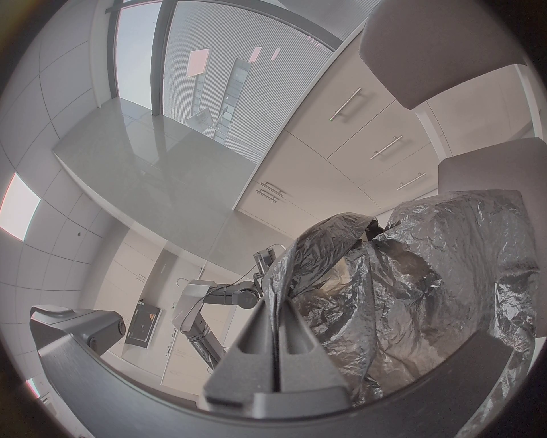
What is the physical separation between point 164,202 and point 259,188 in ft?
2.312

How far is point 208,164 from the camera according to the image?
117.8 centimetres

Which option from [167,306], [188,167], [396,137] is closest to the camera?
[396,137]

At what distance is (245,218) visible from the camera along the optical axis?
3.877 feet

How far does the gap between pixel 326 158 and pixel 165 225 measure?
3.466ft

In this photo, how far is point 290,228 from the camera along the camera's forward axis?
1164 mm

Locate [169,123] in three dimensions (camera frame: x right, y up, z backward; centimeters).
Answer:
(-100.8, 92.5, -108.6)

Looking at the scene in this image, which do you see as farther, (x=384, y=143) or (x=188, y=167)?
(x=188, y=167)

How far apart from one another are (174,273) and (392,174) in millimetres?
2962

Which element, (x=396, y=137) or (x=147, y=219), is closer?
(x=396, y=137)

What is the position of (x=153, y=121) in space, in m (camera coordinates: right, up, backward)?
(-1.199, 0.969, -1.039)

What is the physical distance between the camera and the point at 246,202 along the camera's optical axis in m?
1.058

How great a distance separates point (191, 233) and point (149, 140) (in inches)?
37.40

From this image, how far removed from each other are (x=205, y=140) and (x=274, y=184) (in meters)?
0.892

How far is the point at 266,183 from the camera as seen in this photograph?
2.736ft

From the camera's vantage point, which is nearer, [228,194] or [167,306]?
[228,194]

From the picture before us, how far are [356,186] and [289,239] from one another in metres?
0.781

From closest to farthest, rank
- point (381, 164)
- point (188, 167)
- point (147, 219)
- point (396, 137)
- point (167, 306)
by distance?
point (396, 137) < point (381, 164) < point (147, 219) < point (188, 167) < point (167, 306)

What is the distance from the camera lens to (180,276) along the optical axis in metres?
2.163

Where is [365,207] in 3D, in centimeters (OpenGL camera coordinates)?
(51.1, 6.0, -73.8)

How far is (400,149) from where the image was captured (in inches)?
16.18

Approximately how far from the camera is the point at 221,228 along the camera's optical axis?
1.060m

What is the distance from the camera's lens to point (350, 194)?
2.293ft
